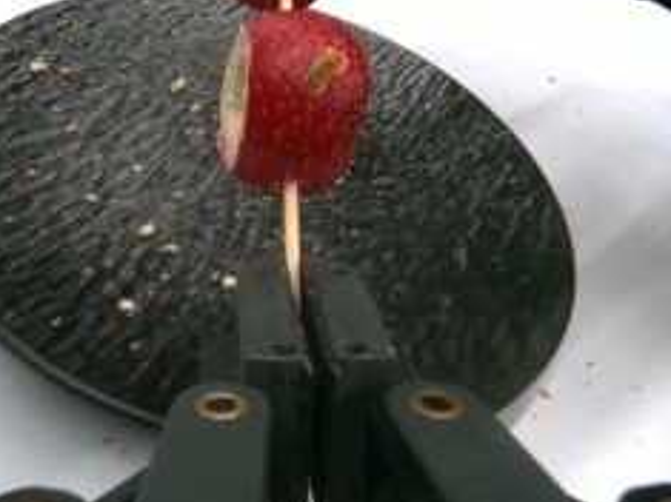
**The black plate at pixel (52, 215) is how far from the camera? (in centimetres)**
The black plate at pixel (52, 215) sits about 16.6 cm away.

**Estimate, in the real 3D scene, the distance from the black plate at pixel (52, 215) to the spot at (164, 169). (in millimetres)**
43 mm or so.

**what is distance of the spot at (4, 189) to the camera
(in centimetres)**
16.3 cm, roughly.

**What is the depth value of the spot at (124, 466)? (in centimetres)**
Roughly 14.0 cm.

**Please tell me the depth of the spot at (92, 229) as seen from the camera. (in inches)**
6.7 in.

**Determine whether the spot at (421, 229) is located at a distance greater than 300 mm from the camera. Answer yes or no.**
No.

